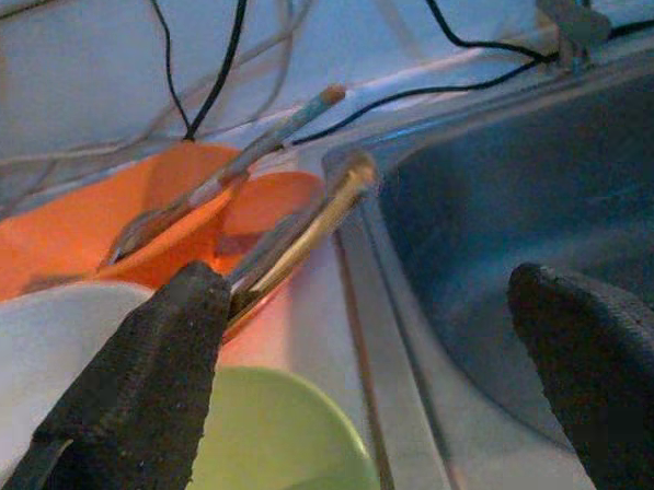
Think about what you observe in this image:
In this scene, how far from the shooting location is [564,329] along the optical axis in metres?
0.08

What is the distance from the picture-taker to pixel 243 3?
354 millimetres

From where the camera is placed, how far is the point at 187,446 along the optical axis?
7.6cm

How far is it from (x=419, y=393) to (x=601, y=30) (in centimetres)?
37.4

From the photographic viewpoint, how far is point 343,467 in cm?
13.4

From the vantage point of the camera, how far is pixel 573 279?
0.08 metres

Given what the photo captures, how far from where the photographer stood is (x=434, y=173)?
39.8 centimetres

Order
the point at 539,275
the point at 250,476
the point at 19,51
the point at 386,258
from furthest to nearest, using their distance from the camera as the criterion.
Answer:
the point at 19,51
the point at 386,258
the point at 250,476
the point at 539,275

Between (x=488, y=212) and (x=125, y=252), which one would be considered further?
(x=488, y=212)

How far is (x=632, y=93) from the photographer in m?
0.39

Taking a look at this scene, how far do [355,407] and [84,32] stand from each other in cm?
42.6

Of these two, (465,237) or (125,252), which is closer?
(125,252)

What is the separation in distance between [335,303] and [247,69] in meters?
0.31

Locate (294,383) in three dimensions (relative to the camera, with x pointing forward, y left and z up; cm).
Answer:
(16.8, 1.2, -5.3)

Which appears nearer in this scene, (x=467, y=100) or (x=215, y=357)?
(x=215, y=357)

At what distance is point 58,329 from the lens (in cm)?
16.3

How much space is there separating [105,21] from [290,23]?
170 millimetres

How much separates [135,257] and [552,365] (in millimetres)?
189

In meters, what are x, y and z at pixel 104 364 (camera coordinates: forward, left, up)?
(0.066, 0.033, -0.018)

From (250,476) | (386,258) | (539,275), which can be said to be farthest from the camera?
(386,258)

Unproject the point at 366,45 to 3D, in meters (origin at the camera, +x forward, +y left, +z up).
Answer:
(0.449, -0.040, 0.202)

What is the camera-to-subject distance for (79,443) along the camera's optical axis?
5.5 centimetres

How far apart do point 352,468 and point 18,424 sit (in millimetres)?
121
